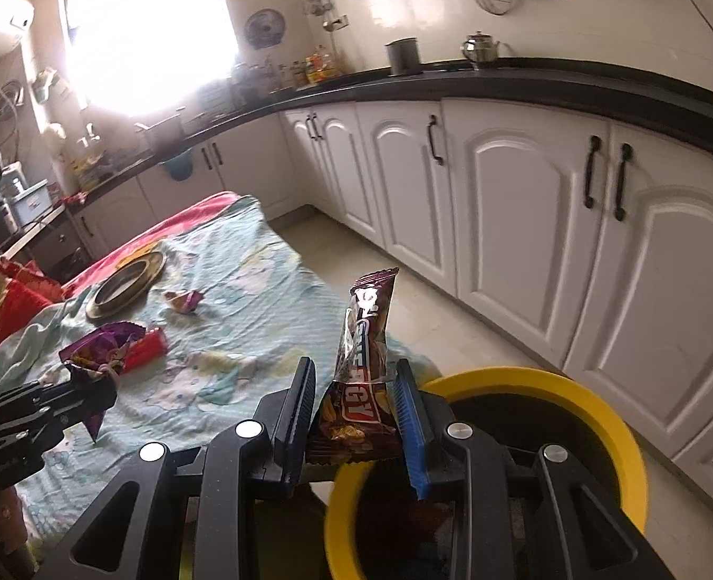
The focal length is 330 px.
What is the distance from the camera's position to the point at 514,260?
681mm

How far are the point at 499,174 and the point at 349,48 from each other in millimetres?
1633

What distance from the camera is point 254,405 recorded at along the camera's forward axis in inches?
10.27

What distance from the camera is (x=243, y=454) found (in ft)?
0.23

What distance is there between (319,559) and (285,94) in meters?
2.10

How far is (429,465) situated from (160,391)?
1.073 ft

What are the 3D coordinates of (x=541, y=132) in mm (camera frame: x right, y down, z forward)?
(325, -276, 452)

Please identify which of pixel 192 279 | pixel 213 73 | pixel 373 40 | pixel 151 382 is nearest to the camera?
pixel 151 382

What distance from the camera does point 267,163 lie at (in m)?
1.65

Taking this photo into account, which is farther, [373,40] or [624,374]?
[373,40]

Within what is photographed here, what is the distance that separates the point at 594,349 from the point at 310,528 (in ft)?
2.09

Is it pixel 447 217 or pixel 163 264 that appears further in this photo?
pixel 447 217

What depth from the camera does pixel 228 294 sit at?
0.41 metres

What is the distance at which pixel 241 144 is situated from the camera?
1.53 m

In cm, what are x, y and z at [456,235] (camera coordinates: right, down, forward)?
(27.0, -14.8, 83.7)

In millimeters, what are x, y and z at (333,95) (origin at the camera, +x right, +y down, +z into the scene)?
(-78, -670, 969)

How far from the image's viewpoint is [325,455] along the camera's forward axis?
0.308 feet

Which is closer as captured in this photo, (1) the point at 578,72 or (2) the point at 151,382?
(2) the point at 151,382

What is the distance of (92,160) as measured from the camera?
133.3 centimetres

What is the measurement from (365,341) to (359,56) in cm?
202.4

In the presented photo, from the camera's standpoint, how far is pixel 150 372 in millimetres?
318

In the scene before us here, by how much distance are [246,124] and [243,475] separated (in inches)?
70.80

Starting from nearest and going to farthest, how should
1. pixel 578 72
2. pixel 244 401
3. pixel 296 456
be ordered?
pixel 296 456 → pixel 244 401 → pixel 578 72
